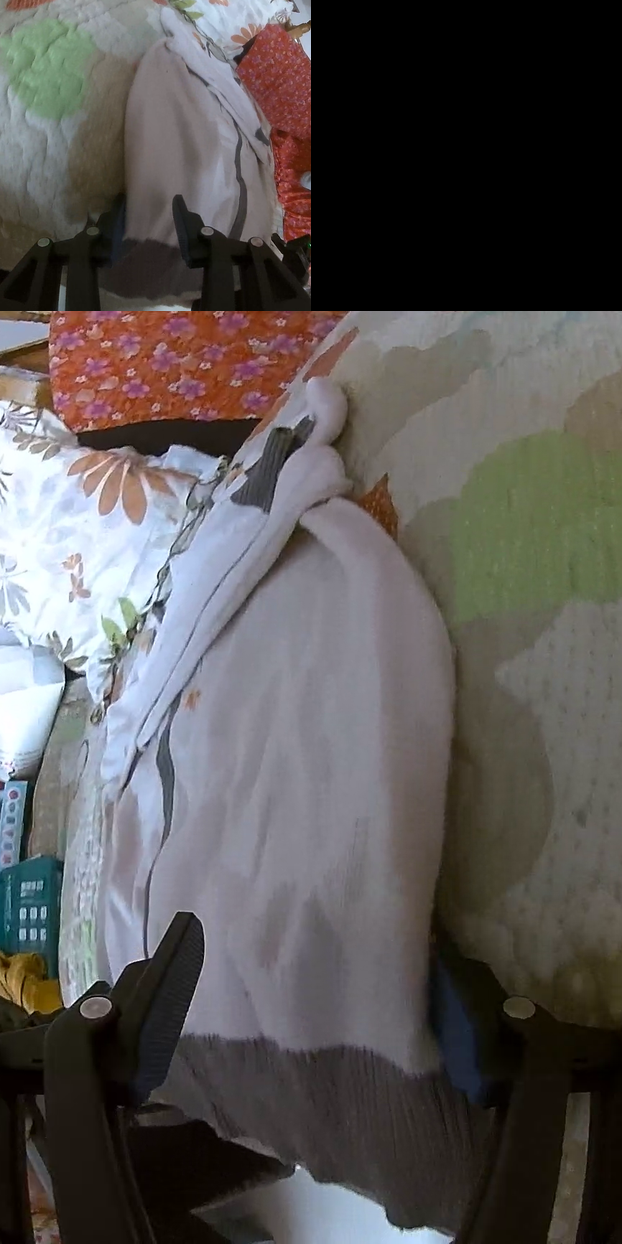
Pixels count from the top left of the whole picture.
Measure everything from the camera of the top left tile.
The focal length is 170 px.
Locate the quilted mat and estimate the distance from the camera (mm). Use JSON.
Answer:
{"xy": [16, 109], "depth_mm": 78}

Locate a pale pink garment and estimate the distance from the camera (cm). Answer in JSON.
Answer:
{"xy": [179, 125], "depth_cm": 18.2}

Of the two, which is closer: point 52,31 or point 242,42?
point 52,31

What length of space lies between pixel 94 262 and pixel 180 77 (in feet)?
0.768

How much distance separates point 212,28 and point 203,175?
471mm

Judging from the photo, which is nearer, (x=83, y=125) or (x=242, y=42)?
(x=83, y=125)

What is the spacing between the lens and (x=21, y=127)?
82 millimetres

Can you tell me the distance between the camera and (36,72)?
0.287 feet

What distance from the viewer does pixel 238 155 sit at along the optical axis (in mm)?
272

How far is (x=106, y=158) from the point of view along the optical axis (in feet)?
0.396

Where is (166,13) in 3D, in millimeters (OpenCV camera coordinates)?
(29, -325, 282)

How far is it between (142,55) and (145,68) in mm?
35

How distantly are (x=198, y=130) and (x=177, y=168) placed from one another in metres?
0.067

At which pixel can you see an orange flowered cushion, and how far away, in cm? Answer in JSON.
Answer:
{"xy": [285, 82], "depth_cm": 53.7}

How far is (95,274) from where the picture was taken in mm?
54

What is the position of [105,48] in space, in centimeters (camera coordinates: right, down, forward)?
(-5.1, -11.0, 14.0)

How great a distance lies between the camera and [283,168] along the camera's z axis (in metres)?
0.655

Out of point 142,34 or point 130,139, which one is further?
point 142,34

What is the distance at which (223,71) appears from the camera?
381 millimetres

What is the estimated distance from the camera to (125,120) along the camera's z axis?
0.134 metres
